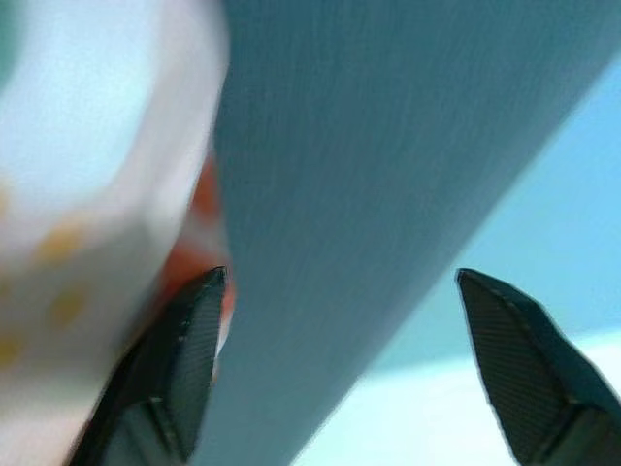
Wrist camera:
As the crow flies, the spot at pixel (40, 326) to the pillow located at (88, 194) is 2.6 cm.
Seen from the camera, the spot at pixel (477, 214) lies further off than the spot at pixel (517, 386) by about 16.5 cm.
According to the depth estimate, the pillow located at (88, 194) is 7.9 cm from the camera.
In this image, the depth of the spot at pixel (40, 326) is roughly 7.3 cm.
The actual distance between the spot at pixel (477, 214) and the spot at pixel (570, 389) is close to 19.1 cm.
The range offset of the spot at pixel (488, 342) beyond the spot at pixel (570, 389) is 2.6 cm.
